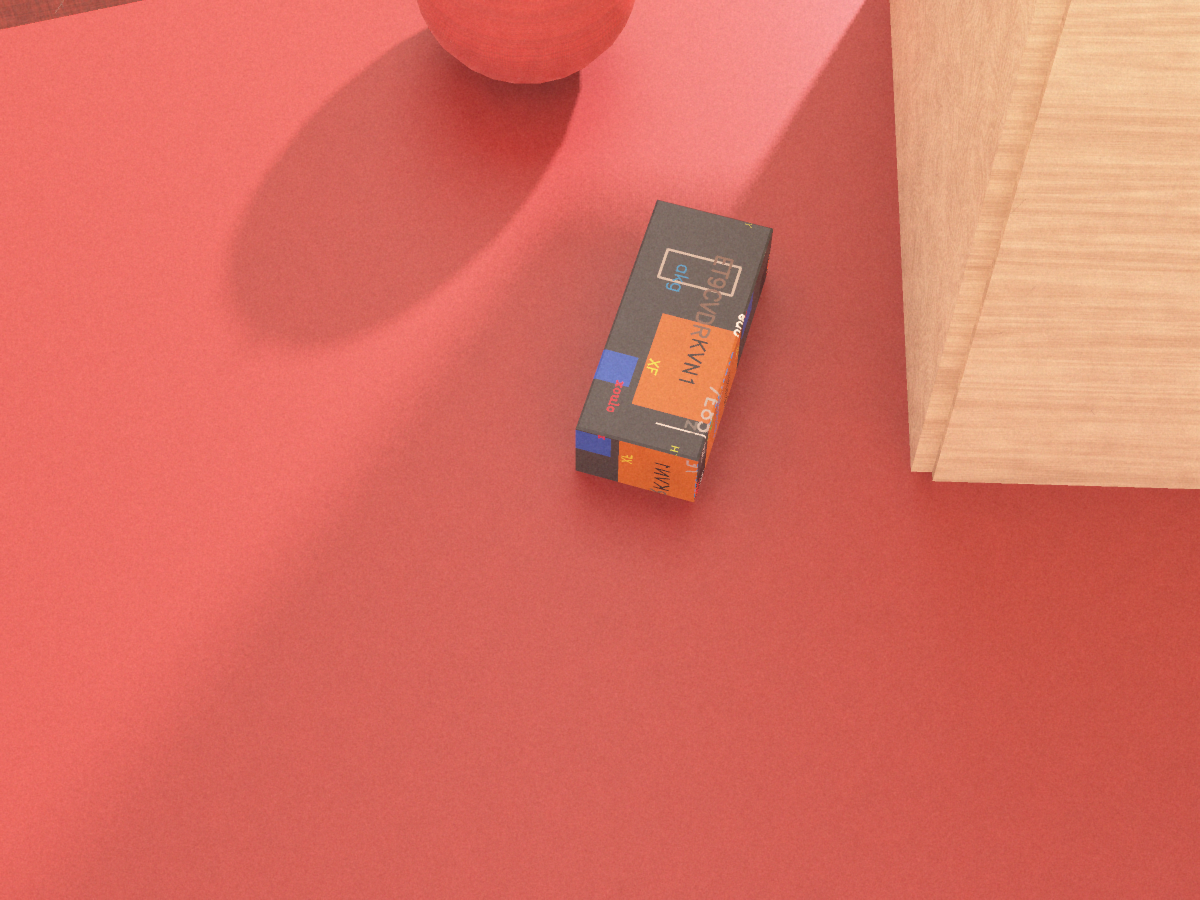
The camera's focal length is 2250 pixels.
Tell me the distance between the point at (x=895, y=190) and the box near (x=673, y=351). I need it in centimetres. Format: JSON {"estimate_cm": 12.6}
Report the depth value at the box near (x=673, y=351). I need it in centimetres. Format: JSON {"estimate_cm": 75.5}
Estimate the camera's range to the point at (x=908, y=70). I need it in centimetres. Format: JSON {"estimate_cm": 80.6}
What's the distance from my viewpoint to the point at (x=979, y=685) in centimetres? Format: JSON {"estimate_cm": 72.9}
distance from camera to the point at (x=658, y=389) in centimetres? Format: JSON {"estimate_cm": 74.8}
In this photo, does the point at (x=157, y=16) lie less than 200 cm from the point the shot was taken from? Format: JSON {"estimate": true}
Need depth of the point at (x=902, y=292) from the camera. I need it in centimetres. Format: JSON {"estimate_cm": 80.3}
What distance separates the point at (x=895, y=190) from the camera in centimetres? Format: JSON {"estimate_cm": 82.5}
